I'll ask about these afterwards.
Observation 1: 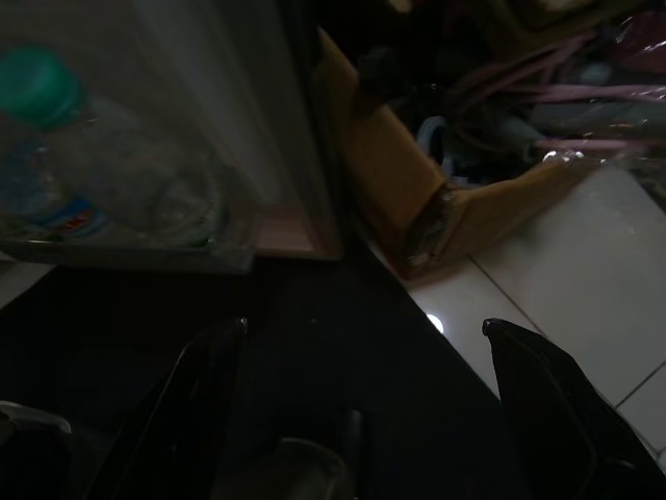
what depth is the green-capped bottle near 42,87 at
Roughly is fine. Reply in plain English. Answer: Maybe 141 mm.
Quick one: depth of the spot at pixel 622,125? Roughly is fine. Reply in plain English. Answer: About 312 mm.
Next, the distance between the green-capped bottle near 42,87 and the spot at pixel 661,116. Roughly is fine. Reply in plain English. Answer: 368 mm
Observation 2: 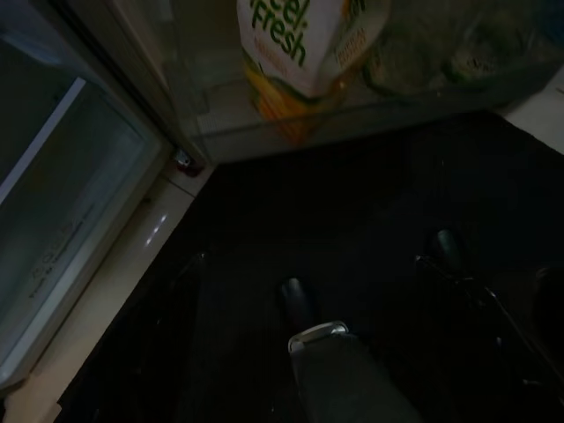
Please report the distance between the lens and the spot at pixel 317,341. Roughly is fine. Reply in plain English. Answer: Close to 291 mm.
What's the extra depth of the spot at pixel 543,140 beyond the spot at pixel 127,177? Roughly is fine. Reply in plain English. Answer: It's 116 mm deeper.
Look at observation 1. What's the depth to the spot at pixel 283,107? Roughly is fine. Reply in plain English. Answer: 245 mm, roughly.
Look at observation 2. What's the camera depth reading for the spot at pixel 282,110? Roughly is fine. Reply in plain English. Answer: About 296 mm from the camera.
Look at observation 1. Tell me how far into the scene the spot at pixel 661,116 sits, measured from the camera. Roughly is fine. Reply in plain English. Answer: About 296 mm.
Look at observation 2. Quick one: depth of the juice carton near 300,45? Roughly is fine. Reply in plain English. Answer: Maybe 211 mm.
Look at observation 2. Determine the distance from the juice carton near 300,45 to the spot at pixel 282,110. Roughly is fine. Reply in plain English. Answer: 86 mm or so.
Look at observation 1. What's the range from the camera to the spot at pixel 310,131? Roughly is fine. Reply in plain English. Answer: 277 mm.
